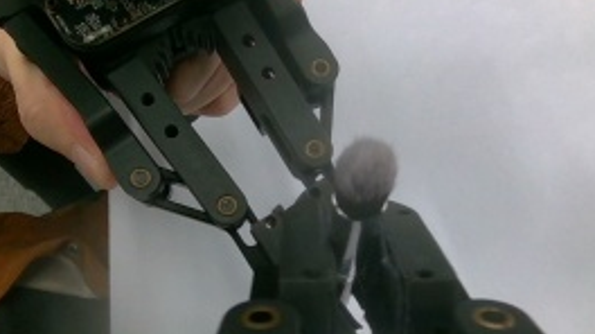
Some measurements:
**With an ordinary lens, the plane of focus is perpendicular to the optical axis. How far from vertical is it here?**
around 57°

